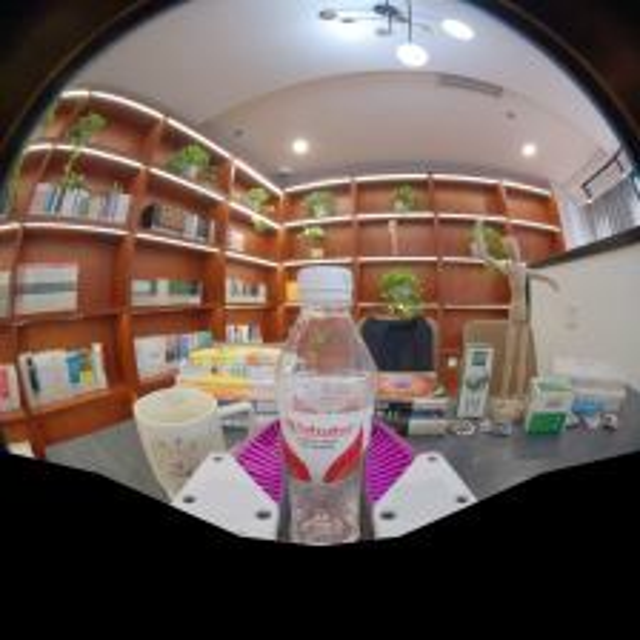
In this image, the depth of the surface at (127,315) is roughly 103.5 cm.
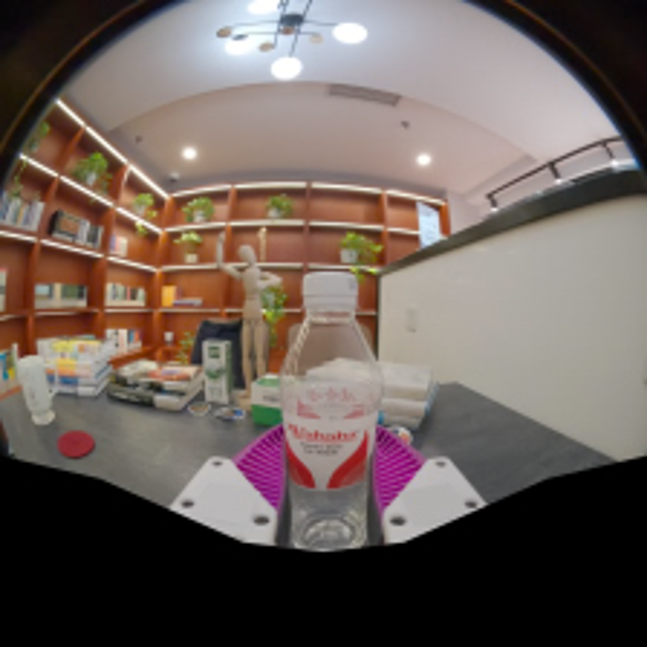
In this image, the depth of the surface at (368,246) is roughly 229.7 cm.
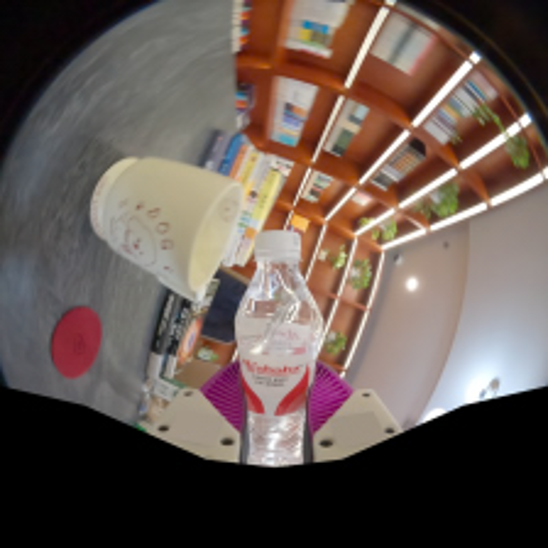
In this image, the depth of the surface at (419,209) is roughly 139.1 cm.
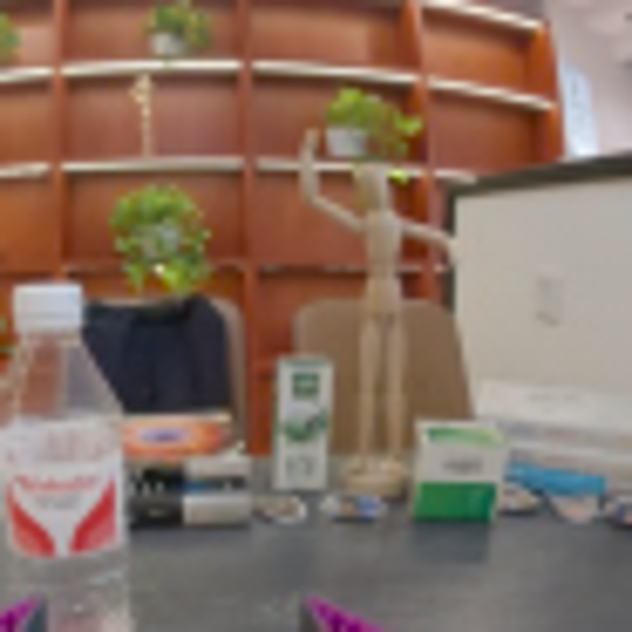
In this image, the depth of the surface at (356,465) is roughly 61.6 cm.
